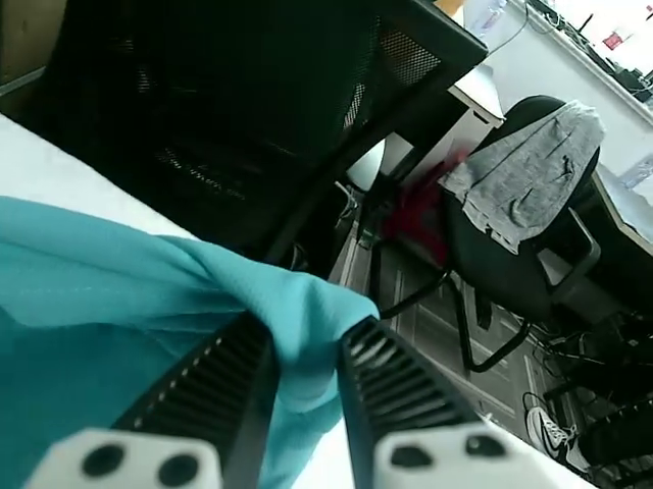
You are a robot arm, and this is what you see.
Depth order question: does the spot at pixel (488, 96) come after the spot at pixel (390, 162) going away from the camera? nope
Please estimate how far the spot at pixel (626, 48) lies from the spot at pixel (620, 217). In m, please. Estimated: 0.74 m.
Let me know how far beyond the spot at pixel (274, 219) the spot at pixel (620, 217) sits along the viewing direction. In m, please. Roughly 0.84 m farther from the camera.
What depth does the camera see the spot at pixel (626, 48) at (m)? It's about 1.80 m away.
